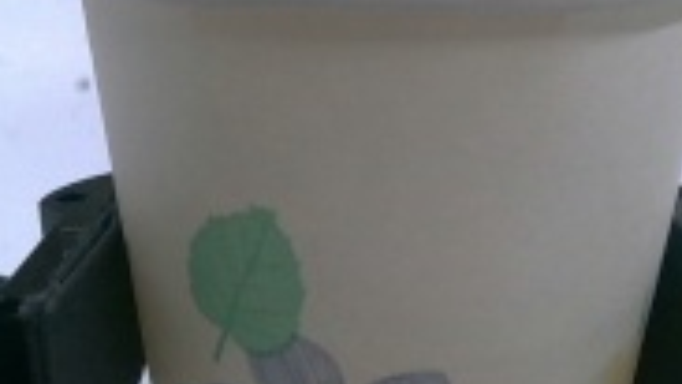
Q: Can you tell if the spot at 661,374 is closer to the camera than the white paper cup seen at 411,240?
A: no
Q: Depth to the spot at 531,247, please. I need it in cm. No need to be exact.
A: ~7 centimeters
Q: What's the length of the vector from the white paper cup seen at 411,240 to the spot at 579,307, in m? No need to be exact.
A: ~0.02 meters
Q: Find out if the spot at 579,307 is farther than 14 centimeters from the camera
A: no
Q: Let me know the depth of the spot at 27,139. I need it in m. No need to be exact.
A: ~0.24 meters
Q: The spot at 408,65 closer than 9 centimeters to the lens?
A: yes
